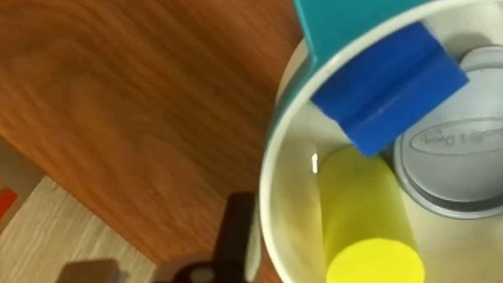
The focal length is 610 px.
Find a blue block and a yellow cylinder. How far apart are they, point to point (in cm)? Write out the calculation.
Blue block: pixel (403, 74), depth ≈ 17.7 cm
Yellow cylinder: pixel (373, 278), depth ≈ 18.2 cm
Offset in the image plane ≈ 6.1 cm
Depth offset = 18.2 - 17.7 = 0.5 cm
Straight-line distance = √(offset in the image plane² + depth offset²) = √(6.1² + 0.5²) = 6.1 cm
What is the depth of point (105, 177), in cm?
24.0
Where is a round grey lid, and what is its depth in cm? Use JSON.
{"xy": [480, 153], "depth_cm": 22.1}
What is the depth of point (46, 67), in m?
0.219
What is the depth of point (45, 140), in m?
0.232
